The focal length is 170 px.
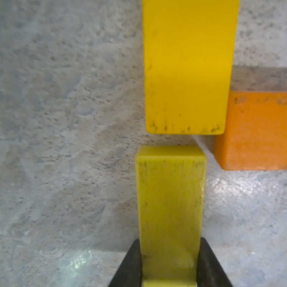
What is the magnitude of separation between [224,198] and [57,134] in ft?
0.270

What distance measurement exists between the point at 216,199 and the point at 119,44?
0.077 metres

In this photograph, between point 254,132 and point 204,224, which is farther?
point 204,224

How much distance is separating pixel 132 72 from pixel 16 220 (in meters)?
0.092

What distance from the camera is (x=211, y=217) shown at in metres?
0.082

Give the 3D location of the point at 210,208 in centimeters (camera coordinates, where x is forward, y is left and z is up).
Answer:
(8.1, -3.4, -3.2)

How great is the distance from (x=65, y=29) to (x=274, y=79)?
8.1 cm

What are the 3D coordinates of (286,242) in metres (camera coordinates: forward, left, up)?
(0.080, -0.080, -0.052)

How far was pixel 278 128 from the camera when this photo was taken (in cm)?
5.4

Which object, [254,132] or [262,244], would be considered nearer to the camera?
[254,132]

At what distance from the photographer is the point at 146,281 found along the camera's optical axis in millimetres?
79

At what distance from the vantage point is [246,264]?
8.8 centimetres

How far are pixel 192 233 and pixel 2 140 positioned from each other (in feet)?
0.299

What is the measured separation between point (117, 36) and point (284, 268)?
14.3 centimetres

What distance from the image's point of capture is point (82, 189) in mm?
86

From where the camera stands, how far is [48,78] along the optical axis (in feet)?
0.240

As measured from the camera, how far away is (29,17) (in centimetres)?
6.8

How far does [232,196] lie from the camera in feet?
0.253

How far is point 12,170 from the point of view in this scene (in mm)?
88

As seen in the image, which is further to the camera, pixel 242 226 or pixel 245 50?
pixel 242 226

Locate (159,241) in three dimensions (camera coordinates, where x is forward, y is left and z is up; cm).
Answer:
(7.3, -0.8, -4.1)
